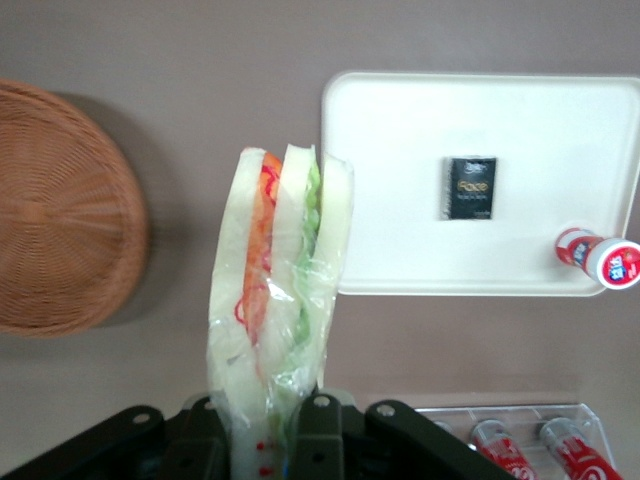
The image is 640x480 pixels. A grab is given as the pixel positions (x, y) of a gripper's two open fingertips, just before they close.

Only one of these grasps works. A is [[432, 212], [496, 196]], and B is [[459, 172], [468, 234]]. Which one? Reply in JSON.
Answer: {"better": "A", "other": "finger_hits_object"}

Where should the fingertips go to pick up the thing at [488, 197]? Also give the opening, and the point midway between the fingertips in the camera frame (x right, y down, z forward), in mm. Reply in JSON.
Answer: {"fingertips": [[430, 186], [500, 190]], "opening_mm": 85, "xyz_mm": [172, -68, 466]}

